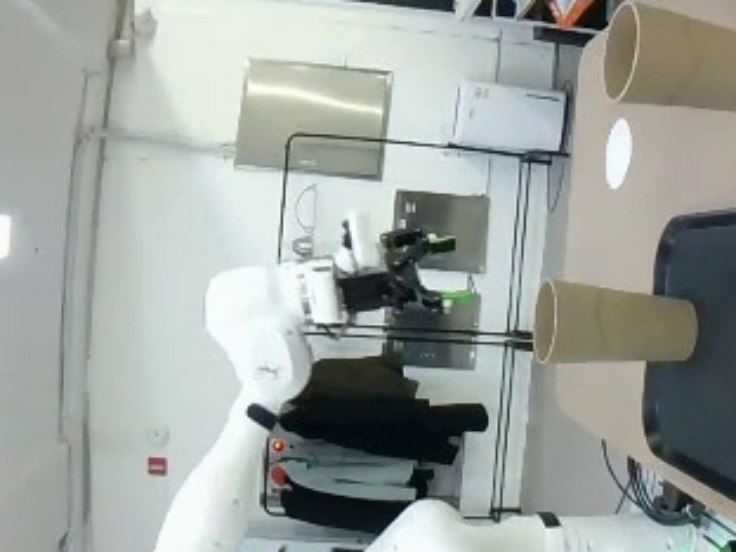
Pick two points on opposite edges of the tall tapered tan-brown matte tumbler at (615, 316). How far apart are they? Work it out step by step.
True span ≈ 6.9 cm
Edge pixels: (615, 291), (615, 359)
Span in the image = 359 - 291 = 68 px
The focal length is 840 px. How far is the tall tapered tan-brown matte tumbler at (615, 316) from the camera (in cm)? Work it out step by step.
Distance = focal length × true span / span in the image = 840 × 6.9 / 68 = 85.2 cm
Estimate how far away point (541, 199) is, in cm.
476.1
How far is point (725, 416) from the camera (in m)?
0.785
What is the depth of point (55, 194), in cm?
391.5
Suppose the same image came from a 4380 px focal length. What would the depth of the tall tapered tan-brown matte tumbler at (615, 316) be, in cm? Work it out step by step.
Distance = focal length × true span / span in the image = 4380 × 6.9 / 68 = 444.4 cm
